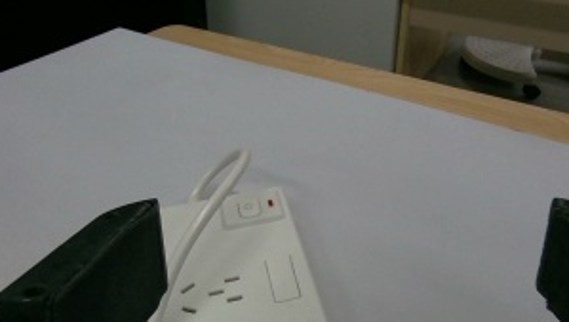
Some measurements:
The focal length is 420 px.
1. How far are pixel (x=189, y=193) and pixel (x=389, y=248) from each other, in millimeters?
approx 154 mm
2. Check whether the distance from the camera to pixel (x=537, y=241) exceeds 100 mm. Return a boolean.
true
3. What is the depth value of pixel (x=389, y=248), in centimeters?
Looks like 26.1 cm.
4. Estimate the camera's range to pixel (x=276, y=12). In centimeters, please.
Its depth is about 160.6 cm.
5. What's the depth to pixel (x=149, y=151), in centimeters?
Looks like 36.9 cm.
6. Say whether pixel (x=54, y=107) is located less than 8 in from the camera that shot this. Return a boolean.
false
